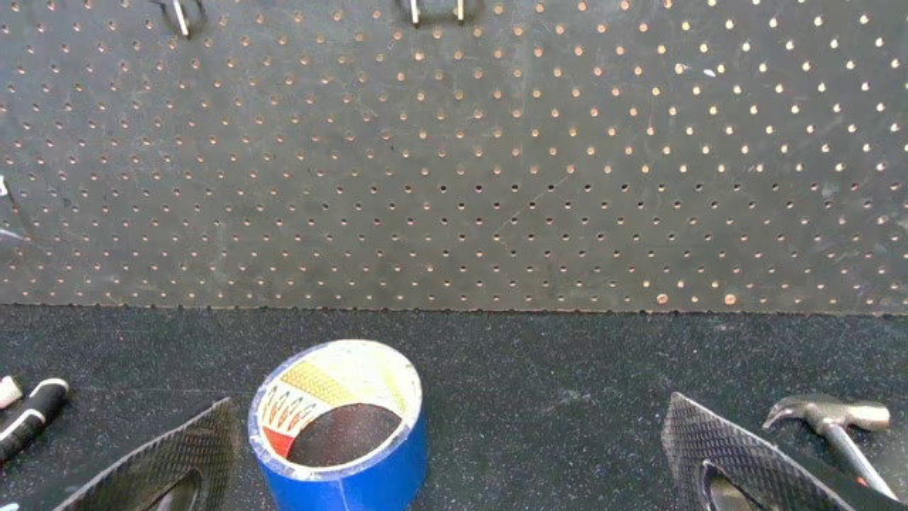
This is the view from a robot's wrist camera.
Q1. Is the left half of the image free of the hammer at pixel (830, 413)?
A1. Yes.

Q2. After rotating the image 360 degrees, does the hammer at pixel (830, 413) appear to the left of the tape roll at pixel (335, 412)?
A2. No.

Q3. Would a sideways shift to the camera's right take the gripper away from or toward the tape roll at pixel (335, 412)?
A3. Away from.

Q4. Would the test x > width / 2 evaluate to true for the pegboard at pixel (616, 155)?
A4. Yes.

